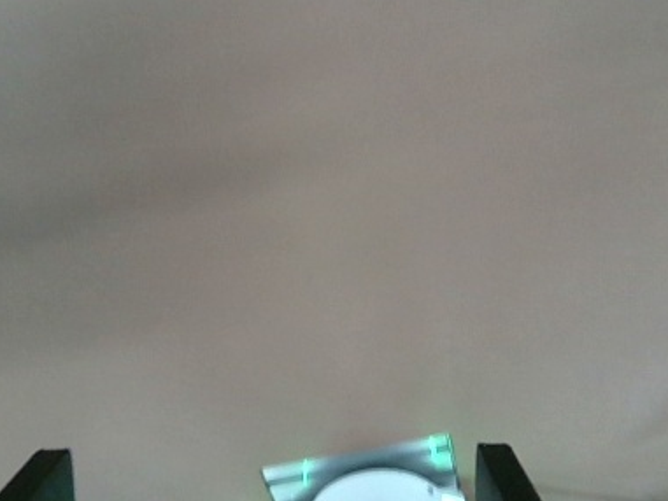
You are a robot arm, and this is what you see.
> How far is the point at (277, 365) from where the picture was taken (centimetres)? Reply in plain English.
In camera coordinates, the point at (277, 365) has a depth of 63 cm.
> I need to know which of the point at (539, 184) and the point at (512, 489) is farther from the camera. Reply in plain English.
Between the point at (539, 184) and the point at (512, 489), the more distant from the lens is the point at (539, 184).
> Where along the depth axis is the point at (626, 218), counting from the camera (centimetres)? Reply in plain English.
The camera is separated from the point at (626, 218) by 56 cm.
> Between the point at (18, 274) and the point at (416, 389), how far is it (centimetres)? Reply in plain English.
distance from the point at (416, 389) to the point at (18, 274) is roughly 37 cm
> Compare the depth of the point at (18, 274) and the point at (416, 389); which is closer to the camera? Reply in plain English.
In the comparison between the point at (18, 274) and the point at (416, 389), the closer to the camera is the point at (18, 274).
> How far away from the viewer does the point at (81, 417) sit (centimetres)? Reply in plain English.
From the viewpoint of this photo, the point at (81, 417) is 66 cm away.
